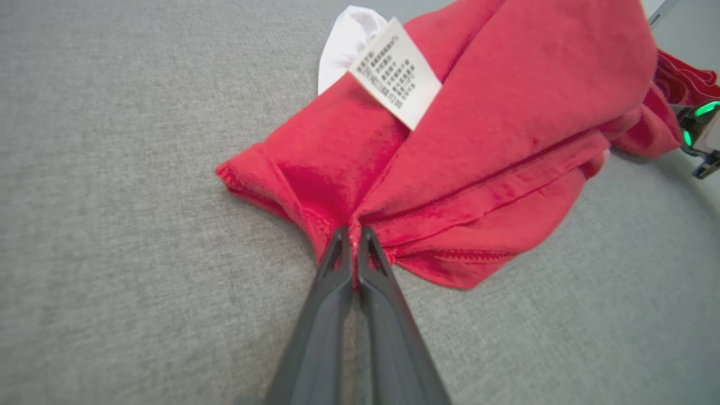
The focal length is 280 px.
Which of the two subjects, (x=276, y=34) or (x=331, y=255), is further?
(x=276, y=34)

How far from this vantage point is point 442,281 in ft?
0.351

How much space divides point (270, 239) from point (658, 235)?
251 mm

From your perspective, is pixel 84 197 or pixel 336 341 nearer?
pixel 336 341

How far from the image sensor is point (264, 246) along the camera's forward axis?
9.2cm

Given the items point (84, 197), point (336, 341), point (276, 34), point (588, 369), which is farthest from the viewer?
point (276, 34)

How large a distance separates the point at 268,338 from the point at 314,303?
23 mm

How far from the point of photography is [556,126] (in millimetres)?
120

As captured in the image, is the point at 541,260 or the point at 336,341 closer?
the point at 336,341

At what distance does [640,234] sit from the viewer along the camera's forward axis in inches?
6.78

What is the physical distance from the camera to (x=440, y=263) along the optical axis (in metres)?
0.107

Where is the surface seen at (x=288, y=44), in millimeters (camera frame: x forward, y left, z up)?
(174, 47, 109)

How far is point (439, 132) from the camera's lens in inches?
4.23

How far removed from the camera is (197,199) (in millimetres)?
94

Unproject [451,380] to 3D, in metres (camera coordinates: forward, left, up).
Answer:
(0.089, -0.030, -0.055)

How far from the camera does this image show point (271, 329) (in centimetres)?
8.0

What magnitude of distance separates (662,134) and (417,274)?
237 mm

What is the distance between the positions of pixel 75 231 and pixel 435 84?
13.2 cm

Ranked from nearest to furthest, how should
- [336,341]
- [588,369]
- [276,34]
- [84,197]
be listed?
1. [336,341]
2. [84,197]
3. [588,369]
4. [276,34]

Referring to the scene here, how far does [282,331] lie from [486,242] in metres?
0.084

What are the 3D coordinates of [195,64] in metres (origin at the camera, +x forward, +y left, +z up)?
(0.135, 0.085, 0.075)

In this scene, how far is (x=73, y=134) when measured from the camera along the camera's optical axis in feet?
0.310

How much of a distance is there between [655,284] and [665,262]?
0.031 meters
